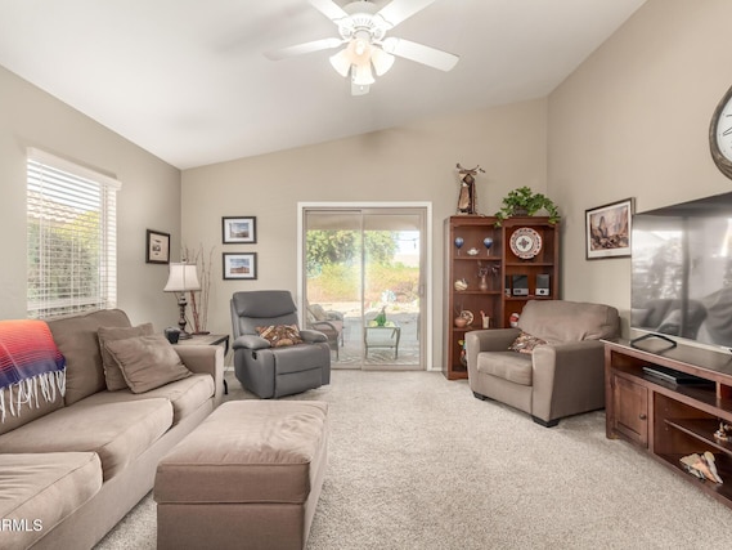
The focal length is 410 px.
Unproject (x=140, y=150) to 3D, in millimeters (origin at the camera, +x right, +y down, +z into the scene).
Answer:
(-2184, -1210, 3981)

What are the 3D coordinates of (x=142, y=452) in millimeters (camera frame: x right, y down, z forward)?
(-1086, 861, 1990)

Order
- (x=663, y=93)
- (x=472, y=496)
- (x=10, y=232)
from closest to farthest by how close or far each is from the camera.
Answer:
(x=472, y=496)
(x=10, y=232)
(x=663, y=93)

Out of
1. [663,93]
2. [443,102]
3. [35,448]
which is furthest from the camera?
[443,102]

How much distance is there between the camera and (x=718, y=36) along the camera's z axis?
2517mm

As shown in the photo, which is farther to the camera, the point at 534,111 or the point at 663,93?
the point at 534,111

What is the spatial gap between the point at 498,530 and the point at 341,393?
2.26 m

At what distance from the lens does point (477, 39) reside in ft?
10.6

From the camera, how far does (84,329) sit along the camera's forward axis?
2.50 meters

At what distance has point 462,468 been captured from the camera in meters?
2.42

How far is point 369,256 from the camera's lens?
491 centimetres

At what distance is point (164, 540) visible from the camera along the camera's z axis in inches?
62.3

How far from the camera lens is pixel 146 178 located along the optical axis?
407cm

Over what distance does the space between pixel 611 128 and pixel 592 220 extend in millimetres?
822

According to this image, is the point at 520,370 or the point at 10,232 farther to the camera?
the point at 520,370

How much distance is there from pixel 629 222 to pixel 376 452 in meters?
2.71

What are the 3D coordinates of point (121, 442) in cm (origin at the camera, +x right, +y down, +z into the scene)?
(-106, 72, 178)

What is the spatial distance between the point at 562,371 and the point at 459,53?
266cm

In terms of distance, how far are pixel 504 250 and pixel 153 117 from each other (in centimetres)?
357

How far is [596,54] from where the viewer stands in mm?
3824

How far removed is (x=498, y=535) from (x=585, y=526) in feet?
1.40

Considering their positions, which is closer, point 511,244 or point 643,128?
point 643,128

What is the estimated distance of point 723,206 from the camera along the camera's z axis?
2157mm
